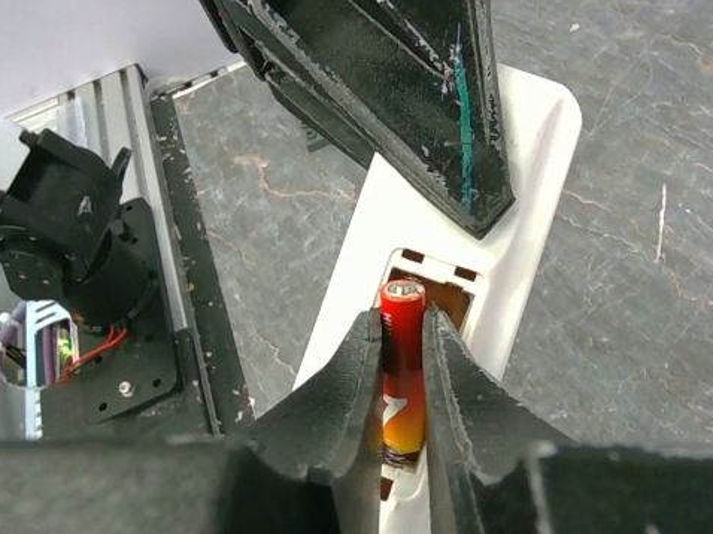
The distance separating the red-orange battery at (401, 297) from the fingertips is 1.1 cm.
